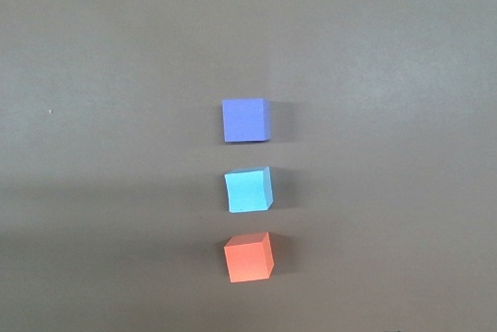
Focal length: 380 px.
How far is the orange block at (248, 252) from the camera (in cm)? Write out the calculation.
Physical span ≈ 7.1 cm
Endpoints: (246, 235), (252, 279)
Span in pixels = √((252 - 246)² + (279 - 235)²) = 44 px
Distance = focal length · physical span / span in pixels = 380 · 7.1 / 44 = 61.3 cm
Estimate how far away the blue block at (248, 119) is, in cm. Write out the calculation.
Physical span ≈ 6.6 cm
Endpoints: (224, 121), (269, 119)
Span in pixels = √((269 - 224)² + (121 - 119)²) = 45 px
Distance = focal length · physical span / span in pixels = 380 · 6.6 / 45 = 55.7 cm
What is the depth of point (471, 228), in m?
0.61
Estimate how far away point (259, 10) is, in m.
0.57
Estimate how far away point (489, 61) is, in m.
0.56
